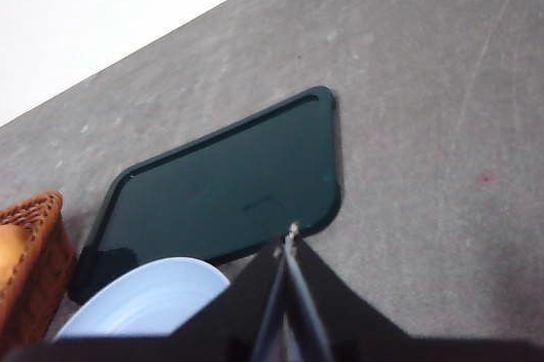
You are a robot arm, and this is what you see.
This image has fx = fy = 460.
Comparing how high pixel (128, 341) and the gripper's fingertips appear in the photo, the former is lower.
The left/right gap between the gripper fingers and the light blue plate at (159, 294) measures 9.5 cm left.
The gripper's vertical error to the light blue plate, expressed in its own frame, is 15.1 cm down.
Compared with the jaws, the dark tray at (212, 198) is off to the left.
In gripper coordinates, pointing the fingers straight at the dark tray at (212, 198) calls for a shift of 6.4 cm left and 10.7 cm down.
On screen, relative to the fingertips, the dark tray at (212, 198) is higher.
